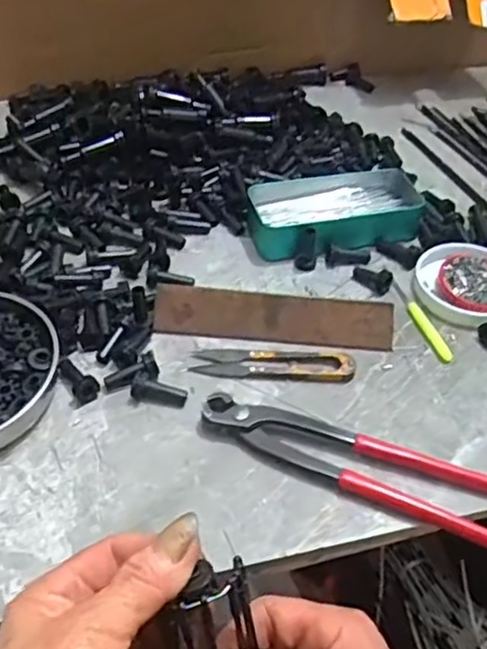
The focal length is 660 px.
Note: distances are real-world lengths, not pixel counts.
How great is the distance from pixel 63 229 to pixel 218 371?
21.3 centimetres

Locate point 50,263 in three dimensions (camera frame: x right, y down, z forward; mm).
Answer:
(-159, -51, 551)

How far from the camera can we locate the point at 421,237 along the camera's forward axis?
0.61 metres

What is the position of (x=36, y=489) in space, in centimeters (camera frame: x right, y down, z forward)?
(-12.7, 10.2, 41.3)

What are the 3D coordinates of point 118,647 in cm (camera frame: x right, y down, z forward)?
(-4.5, 11.6, 24.0)

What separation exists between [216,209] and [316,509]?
314 mm

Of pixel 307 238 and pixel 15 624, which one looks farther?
pixel 307 238

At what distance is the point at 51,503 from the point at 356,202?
384mm

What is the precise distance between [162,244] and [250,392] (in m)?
0.18

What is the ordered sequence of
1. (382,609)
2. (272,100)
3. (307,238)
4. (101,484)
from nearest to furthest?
(101,484)
(307,238)
(272,100)
(382,609)

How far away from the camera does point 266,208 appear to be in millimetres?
619

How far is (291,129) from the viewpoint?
28.57 inches

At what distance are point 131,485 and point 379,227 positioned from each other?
0.33 m

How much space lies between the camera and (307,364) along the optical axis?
18.96 inches

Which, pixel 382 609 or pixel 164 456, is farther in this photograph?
pixel 382 609

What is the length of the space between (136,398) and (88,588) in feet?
0.64

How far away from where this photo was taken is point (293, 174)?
66.7 cm

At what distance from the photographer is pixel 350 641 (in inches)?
11.35

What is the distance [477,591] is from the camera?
1.01 metres

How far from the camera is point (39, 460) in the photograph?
42.8 centimetres

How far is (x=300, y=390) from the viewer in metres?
0.48

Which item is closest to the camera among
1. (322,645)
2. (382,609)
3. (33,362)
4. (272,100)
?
(322,645)

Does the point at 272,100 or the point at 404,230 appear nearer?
the point at 404,230
